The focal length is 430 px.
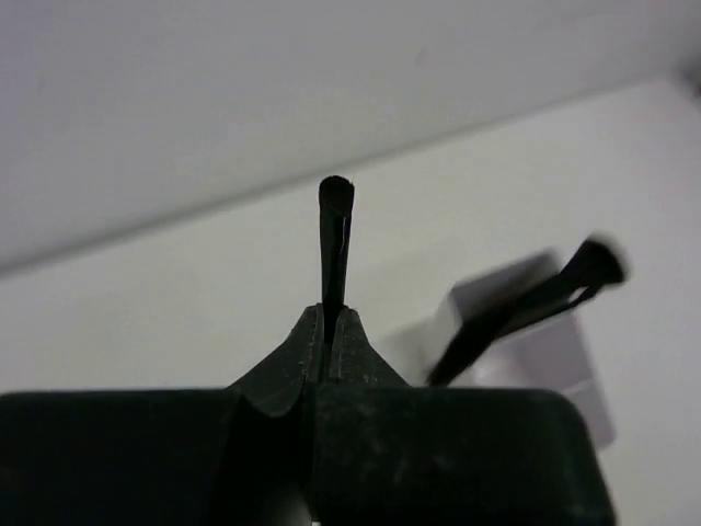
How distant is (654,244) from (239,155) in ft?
1.58

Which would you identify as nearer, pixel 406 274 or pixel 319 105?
pixel 319 105

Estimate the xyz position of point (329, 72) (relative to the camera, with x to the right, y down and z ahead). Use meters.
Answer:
(-0.023, -0.174, 0.389)

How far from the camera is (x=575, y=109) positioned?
0.60 meters

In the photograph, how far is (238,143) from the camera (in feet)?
1.37

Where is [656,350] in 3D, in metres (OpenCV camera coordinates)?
(0.312, 0.090, 0.439)

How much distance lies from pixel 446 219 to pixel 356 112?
163mm

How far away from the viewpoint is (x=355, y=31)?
1.196 feet

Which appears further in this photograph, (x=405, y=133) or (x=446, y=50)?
(x=405, y=133)

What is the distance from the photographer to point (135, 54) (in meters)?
0.31

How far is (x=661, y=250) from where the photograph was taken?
0.50m

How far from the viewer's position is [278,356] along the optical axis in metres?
0.10

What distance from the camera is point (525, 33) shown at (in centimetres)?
44.3

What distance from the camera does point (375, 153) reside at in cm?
51.5

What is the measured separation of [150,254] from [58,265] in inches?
3.81

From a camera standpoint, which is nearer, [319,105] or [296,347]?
[296,347]

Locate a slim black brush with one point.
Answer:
(334, 236)

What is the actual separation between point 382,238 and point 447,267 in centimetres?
8.0
